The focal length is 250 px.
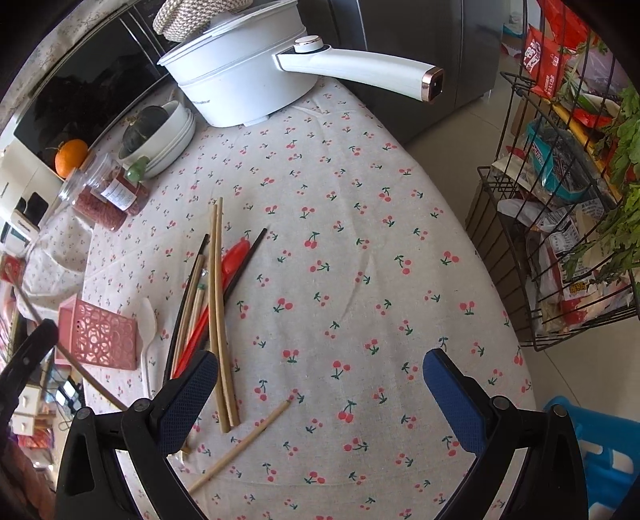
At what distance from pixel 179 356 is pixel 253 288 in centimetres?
11.1

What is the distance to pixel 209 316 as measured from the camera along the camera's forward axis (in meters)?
0.214

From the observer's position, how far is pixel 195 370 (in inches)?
3.44

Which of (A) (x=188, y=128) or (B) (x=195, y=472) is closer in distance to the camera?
(B) (x=195, y=472)

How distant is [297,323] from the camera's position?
0.207 m

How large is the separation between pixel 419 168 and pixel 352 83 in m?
0.275

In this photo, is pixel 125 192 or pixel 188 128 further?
pixel 188 128

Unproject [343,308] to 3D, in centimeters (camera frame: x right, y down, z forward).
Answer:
(1.7, 2.2, 20.2)

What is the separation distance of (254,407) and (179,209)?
0.912ft

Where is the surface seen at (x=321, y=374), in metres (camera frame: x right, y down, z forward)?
(0.000, 0.074, 0.188)

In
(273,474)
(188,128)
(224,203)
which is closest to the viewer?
(273,474)

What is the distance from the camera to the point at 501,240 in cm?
30.8

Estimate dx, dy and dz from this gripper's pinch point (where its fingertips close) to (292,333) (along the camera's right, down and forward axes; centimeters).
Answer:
(-2.6, 0.8, 7.6)

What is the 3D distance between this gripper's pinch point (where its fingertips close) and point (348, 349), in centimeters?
6.6

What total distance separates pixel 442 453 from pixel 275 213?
275 millimetres

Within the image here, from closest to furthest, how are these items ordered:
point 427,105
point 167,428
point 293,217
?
point 167,428 < point 293,217 < point 427,105

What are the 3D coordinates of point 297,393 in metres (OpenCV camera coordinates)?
(-0.020, 0.092, 0.186)

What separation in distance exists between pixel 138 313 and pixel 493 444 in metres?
0.361

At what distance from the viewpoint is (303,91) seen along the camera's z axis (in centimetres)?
29.9

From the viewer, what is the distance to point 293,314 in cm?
21.1

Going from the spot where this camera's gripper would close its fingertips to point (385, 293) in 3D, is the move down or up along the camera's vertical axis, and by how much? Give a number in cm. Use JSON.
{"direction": "up", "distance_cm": 2.7}

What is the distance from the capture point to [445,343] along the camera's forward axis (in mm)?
170

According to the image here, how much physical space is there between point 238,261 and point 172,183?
230 millimetres

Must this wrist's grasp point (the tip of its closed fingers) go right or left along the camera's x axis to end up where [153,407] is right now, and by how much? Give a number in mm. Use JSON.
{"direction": "left", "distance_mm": 59}

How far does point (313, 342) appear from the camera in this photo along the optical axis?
198 mm

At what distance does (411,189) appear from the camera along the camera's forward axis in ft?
0.736

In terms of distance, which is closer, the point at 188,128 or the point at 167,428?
the point at 167,428
